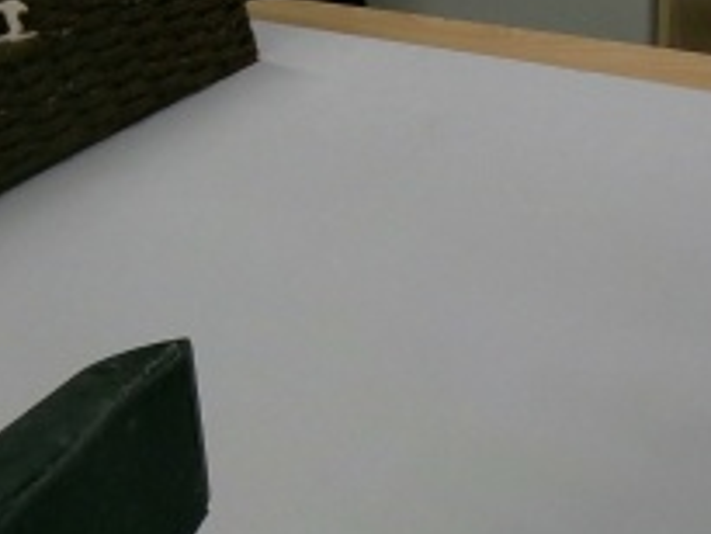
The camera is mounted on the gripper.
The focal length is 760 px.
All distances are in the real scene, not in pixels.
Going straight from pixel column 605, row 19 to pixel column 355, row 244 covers 131cm.
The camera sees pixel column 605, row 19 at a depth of 148cm.
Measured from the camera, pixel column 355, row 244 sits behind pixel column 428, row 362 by 7cm.
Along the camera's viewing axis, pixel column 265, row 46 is 61cm out.
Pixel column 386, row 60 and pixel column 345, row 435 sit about 34cm from each other.
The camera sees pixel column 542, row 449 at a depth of 25cm.
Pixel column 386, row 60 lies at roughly 54cm from the camera.
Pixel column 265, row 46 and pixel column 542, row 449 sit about 44cm from each other.
